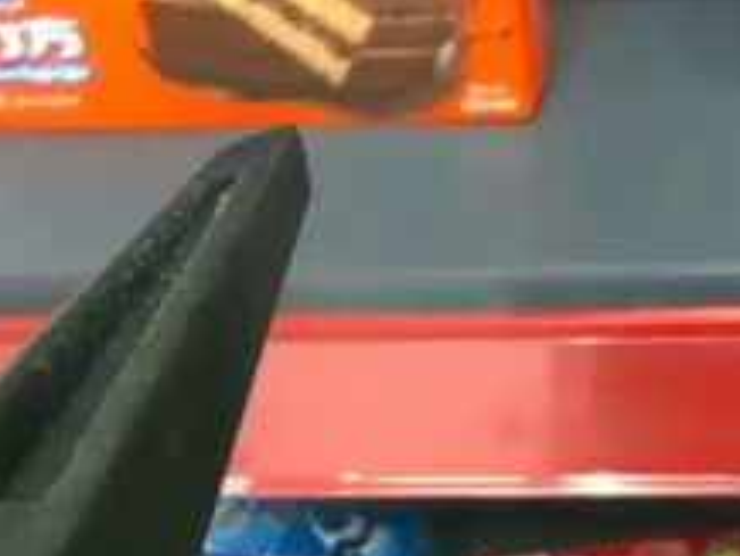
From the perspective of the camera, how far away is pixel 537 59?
11.06 inches

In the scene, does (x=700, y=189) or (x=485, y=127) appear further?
(x=485, y=127)

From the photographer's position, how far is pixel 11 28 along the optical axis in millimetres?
305

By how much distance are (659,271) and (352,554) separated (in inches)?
15.44

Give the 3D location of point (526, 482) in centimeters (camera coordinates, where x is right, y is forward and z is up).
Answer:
(3.5, 24.5, -4.5)

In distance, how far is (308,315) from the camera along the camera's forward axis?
254 millimetres

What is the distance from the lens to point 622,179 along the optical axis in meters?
0.263

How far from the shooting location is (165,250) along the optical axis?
4.36 inches

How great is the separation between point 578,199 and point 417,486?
0.074 metres

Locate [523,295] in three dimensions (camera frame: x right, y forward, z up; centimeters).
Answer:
(3.3, 24.2, -0.4)

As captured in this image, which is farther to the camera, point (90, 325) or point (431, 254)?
point (431, 254)

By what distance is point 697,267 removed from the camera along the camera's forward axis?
9.15 inches

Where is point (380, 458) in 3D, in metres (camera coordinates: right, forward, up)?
(0.003, 0.253, -0.039)

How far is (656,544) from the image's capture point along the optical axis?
0.569 metres

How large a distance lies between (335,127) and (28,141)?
3.22 inches

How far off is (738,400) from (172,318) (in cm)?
15.8

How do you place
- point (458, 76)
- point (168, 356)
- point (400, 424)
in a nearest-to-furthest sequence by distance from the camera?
point (168, 356) < point (400, 424) < point (458, 76)

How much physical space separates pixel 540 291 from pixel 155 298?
0.475 feet

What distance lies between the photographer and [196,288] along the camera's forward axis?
0.106m

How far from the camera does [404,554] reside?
59.4 cm

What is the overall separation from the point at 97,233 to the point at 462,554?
1.320ft

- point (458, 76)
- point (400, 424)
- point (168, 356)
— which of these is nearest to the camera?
point (168, 356)

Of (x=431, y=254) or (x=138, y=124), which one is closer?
(x=431, y=254)
